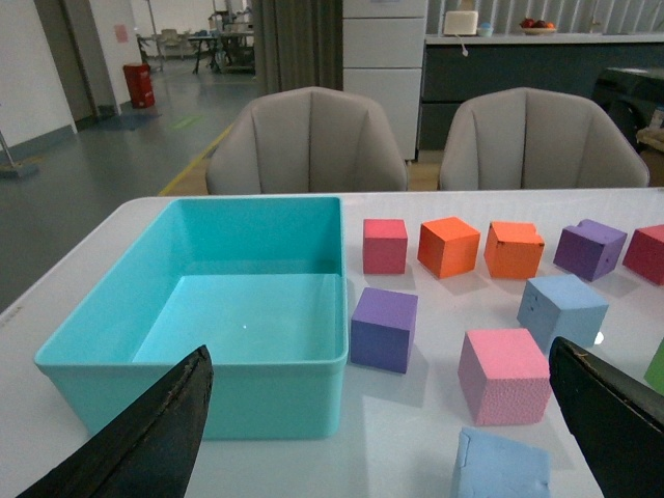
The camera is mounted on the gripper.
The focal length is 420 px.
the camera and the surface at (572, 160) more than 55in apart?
no
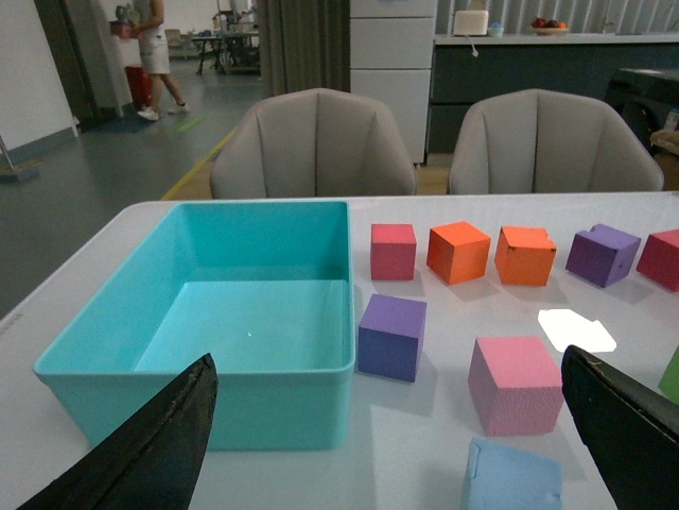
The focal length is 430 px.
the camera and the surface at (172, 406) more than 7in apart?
no
